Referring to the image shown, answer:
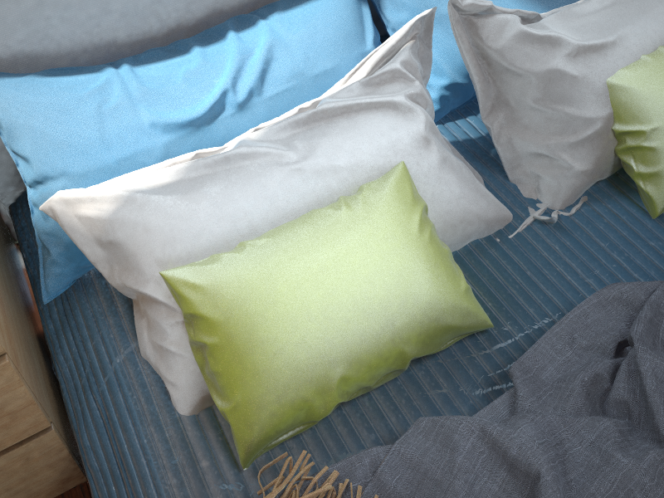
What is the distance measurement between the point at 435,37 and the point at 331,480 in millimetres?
938

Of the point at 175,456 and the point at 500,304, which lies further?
the point at 500,304

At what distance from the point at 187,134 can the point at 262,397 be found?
1.67 feet

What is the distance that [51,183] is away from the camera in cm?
132

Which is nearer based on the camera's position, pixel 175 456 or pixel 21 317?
pixel 175 456

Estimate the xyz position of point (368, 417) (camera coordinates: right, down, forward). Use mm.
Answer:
(58, 264, 1242)

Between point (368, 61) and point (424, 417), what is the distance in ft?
2.16

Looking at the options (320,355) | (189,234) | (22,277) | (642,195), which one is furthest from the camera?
(22,277)

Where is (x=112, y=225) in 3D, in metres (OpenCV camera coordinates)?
(-0.38, -0.04, 1.26)

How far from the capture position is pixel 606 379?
115cm

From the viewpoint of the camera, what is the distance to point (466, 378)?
1.27 metres

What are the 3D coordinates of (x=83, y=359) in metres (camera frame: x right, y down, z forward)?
(-0.45, 0.20, 1.37)

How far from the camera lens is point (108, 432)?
130 cm

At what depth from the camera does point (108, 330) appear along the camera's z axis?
1.36 meters

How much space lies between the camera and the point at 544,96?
56.2 inches

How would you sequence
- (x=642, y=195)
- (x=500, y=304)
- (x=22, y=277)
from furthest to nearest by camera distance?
(x=22, y=277) → (x=642, y=195) → (x=500, y=304)

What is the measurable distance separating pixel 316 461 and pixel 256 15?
89cm

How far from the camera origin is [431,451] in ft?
3.64

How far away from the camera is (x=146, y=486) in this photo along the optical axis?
1.21m

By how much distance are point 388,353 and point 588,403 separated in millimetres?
297

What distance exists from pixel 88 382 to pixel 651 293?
0.98 meters

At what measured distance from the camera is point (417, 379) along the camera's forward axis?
4.18 ft

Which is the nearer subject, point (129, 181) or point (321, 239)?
point (321, 239)
